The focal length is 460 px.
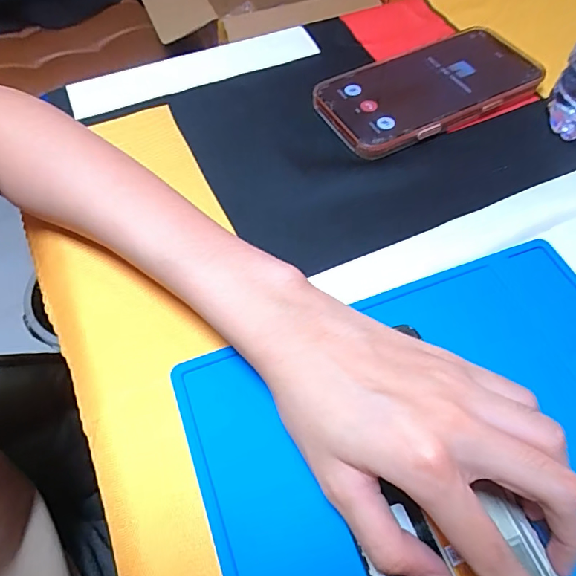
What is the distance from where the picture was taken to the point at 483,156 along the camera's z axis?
0.32m

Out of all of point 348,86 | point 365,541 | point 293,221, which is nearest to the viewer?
point 365,541

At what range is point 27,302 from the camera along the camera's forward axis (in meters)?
0.82

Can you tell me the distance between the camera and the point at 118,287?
264mm

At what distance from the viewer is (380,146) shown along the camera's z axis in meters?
0.31

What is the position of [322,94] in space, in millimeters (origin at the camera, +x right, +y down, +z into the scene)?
(25, -145, 341)

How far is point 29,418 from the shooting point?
43.4cm

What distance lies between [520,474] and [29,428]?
43.0 cm

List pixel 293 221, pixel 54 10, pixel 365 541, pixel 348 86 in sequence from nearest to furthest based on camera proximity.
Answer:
1. pixel 365 541
2. pixel 293 221
3. pixel 348 86
4. pixel 54 10

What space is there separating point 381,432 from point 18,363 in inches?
15.65

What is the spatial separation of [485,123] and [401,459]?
0.910ft

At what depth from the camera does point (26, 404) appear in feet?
1.42

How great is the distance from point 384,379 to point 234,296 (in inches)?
2.89

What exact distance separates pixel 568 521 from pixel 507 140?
260mm

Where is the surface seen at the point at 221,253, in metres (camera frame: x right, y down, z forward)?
(-0.032, -0.017, 0.218)

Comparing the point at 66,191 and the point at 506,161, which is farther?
the point at 506,161

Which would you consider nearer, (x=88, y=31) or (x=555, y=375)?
(x=555, y=375)

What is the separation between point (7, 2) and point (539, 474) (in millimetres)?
1239

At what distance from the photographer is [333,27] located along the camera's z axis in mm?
404

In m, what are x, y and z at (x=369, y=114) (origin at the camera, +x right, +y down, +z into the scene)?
(0.058, -0.124, 0.327)

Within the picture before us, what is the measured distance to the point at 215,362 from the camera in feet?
0.77

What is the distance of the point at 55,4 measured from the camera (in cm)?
99.5

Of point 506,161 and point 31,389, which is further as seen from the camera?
point 31,389
